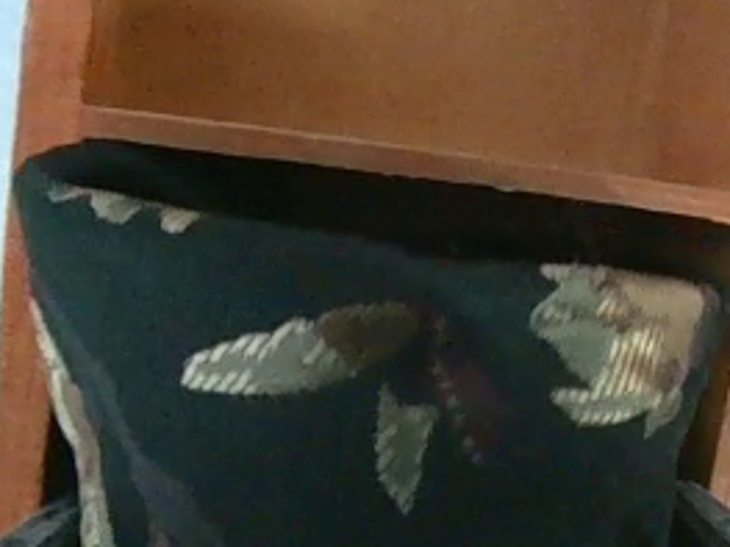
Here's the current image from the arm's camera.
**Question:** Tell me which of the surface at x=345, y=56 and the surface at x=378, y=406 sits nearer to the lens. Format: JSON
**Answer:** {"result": "surface at x=378, y=406"}

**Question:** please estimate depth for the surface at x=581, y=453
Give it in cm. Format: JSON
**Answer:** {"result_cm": 9.9}

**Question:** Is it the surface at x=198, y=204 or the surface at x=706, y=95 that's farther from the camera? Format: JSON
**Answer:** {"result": "surface at x=706, y=95"}

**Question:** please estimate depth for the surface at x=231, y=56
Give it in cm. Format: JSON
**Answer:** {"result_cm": 17.8}

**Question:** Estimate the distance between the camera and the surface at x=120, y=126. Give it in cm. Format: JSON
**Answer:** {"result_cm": 13.1}

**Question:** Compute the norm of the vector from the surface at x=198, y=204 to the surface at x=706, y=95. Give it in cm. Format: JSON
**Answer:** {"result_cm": 8.0}

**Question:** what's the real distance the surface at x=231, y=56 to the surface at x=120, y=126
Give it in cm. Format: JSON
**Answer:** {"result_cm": 5.0}

